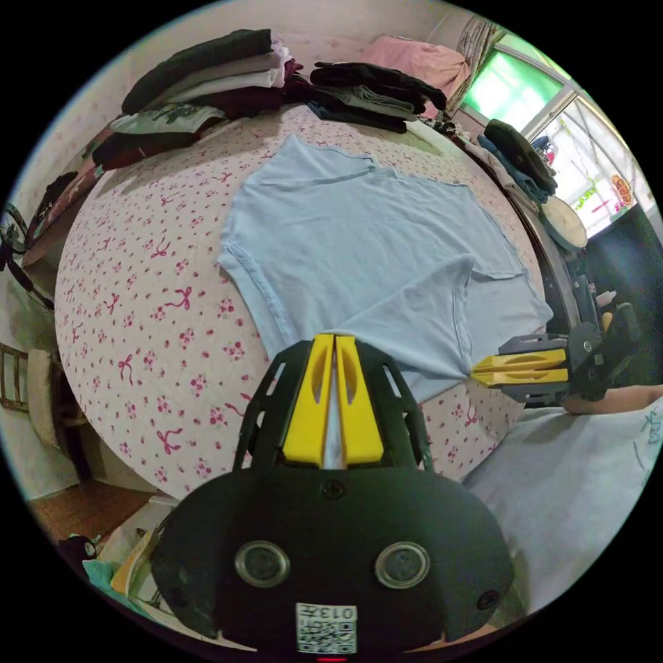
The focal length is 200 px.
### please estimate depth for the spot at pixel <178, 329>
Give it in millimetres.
150 mm.

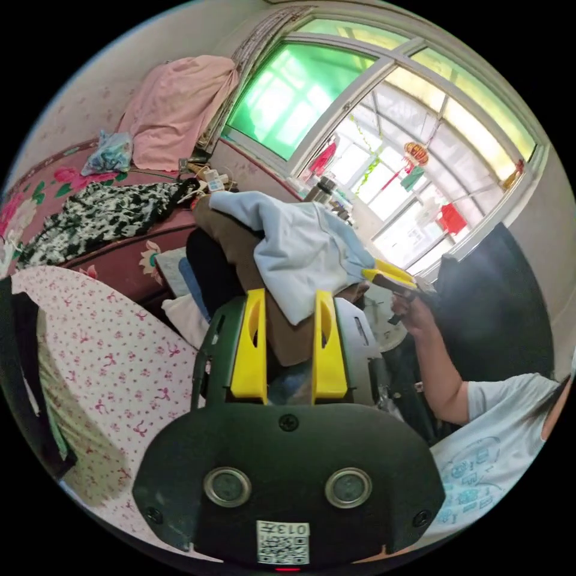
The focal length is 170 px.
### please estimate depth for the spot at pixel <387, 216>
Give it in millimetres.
2737 mm.

